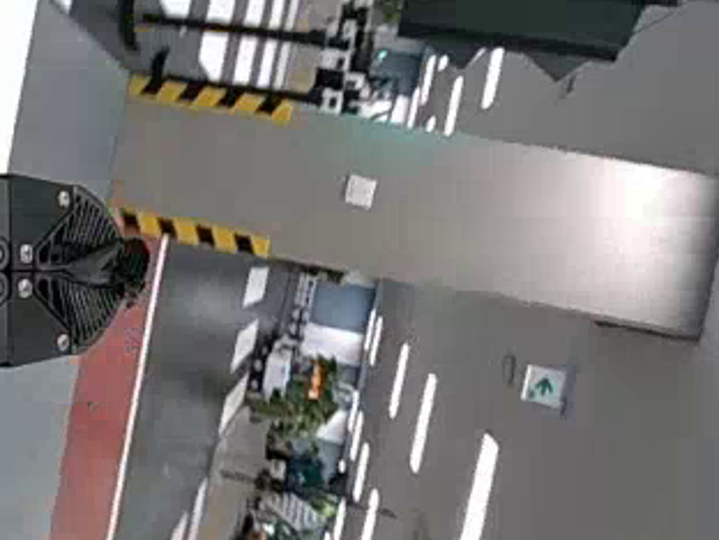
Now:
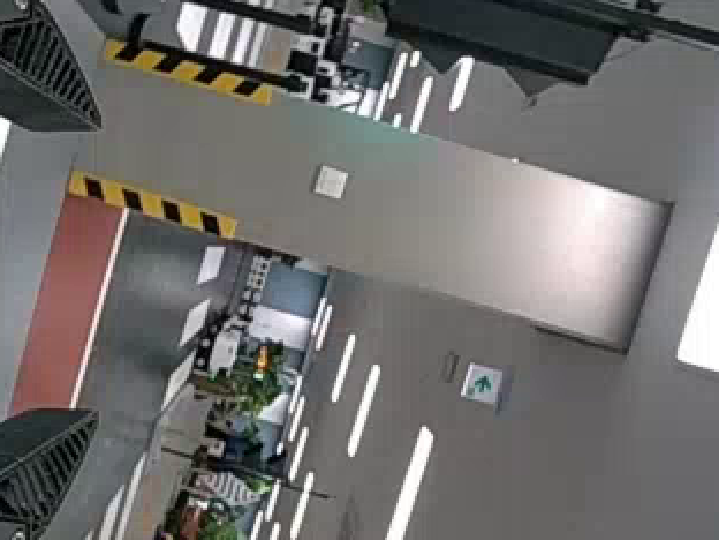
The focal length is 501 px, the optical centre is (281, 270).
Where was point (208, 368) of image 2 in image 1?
[262, 389]
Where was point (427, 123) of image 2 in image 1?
[461, 123]
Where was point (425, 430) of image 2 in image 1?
[488, 438]
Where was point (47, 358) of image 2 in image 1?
[100, 389]
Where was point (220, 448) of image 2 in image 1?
[281, 470]
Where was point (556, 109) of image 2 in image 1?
[591, 93]
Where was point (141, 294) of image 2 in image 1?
[186, 320]
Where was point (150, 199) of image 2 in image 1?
[185, 226]
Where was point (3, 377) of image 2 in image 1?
[58, 410]
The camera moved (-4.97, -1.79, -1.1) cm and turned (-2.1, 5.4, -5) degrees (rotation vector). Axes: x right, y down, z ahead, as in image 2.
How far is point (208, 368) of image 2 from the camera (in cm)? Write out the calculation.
Match in image 1: (262, 389)
Lens distortion: small
Without the rotation = (262, 389) rotated by (2.1, -5.4, 5) degrees = (205, 367)
Shift in x = 205 − 208 = -3 px, too small to triangulate
Estimated depth ≈ 921.8 cm
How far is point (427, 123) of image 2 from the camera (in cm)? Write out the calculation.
Match in image 1: (461, 123)
Lens distortion: small
Without the rotation = (461, 123) rotated by (2.1, -5.4, 5) degrees = (423, 122)
Shift in x = 423 − 427 = -4 px, too small to triangulate
Estimated depth ≈ 728.0 cm
